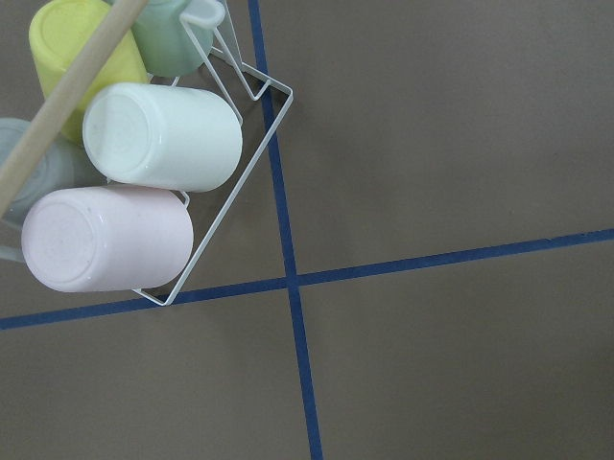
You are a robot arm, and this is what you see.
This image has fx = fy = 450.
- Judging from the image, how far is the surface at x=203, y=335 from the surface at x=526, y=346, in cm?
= 28.0
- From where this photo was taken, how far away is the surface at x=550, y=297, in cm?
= 39.3
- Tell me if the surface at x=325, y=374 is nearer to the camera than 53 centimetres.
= yes
